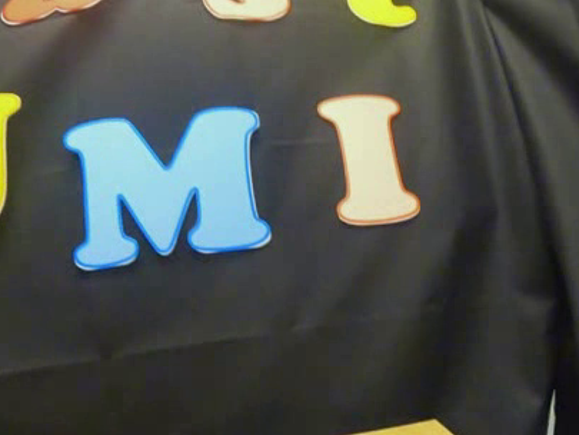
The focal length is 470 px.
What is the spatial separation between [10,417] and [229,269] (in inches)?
19.45

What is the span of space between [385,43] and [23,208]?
790 mm

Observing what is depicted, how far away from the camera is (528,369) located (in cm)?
75.2

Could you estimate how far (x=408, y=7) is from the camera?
977mm

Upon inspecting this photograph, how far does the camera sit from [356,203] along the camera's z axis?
32.90 inches

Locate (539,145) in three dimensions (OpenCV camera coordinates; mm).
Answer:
(494, -198, 833)

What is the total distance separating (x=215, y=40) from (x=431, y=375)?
83.7 cm

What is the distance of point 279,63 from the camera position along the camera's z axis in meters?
0.863

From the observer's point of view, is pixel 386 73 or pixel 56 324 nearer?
pixel 56 324

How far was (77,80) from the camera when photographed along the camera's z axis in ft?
2.495

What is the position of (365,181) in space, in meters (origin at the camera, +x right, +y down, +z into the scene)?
(0.138, -0.080, 0.847)

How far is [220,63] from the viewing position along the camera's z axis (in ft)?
2.744

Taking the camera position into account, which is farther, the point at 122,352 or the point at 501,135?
the point at 501,135

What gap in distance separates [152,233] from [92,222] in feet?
0.349

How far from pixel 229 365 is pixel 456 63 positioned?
85.7 centimetres

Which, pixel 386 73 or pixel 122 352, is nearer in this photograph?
pixel 122 352

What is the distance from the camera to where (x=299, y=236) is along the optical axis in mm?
807

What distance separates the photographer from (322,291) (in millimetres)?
794

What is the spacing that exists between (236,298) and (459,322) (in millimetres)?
421

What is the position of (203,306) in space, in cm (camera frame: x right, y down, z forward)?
(-14.5, 16.7, 75.1)

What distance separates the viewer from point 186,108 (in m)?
0.807
